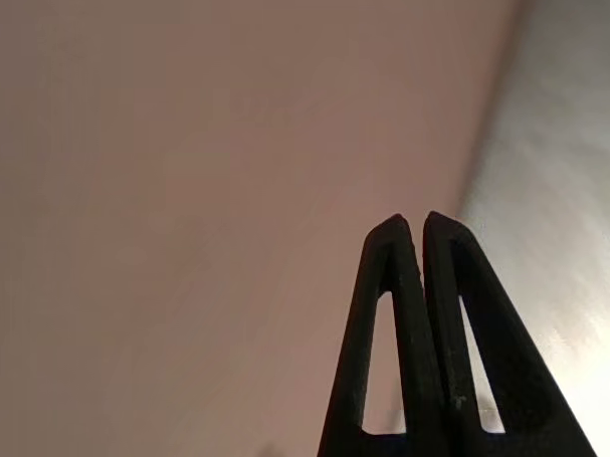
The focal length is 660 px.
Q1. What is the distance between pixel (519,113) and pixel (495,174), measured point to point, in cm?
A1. 11.4 cm

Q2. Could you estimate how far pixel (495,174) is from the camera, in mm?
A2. 923 mm

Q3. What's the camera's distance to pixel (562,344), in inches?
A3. 30.9 in

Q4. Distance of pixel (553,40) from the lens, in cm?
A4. 102.0 cm

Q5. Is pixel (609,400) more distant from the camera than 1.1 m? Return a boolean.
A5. false

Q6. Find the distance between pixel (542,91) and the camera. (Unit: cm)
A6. 97.7 cm

